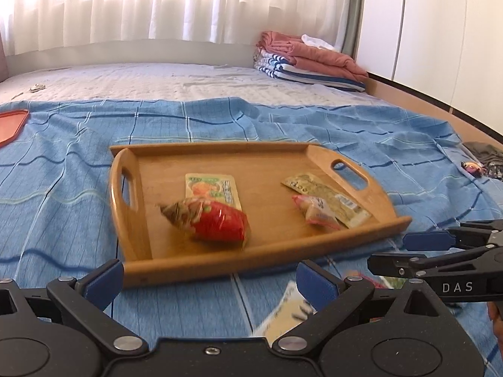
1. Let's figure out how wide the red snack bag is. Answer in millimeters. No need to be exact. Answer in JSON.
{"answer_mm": 38}
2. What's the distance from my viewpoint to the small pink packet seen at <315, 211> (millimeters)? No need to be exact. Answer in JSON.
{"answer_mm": 295}
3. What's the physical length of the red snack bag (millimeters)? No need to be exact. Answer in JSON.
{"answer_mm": 80}
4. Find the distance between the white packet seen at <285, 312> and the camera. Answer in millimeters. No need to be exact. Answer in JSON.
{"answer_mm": 190}
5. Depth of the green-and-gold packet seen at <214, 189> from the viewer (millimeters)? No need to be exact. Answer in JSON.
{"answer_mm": 350}
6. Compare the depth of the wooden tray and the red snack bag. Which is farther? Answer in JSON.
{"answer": "wooden tray"}
